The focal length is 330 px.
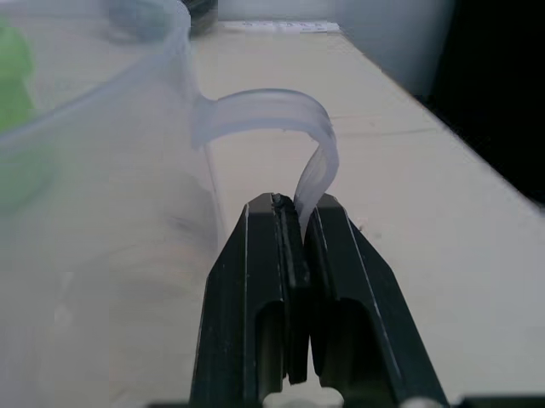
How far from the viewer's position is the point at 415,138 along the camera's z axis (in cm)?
31.6

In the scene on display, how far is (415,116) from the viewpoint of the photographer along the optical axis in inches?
13.80

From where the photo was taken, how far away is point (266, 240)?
0.07 meters

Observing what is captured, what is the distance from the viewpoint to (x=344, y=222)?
0.07 meters

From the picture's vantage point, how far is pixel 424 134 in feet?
1.05

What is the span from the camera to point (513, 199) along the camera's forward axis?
0.834 ft

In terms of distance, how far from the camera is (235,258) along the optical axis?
6.4cm

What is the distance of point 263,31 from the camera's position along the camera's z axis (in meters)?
0.57
